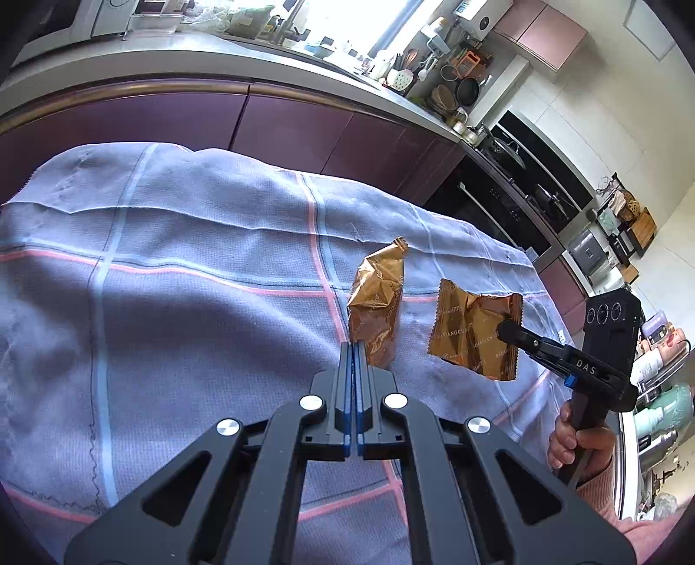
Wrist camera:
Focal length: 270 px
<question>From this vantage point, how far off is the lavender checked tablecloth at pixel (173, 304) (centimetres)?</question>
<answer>about 12.3 centimetres</answer>
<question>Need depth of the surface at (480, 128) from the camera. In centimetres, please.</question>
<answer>about 154.8 centimetres</answer>
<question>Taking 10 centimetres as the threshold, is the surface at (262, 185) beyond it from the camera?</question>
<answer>yes</answer>
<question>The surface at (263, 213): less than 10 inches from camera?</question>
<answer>yes</answer>
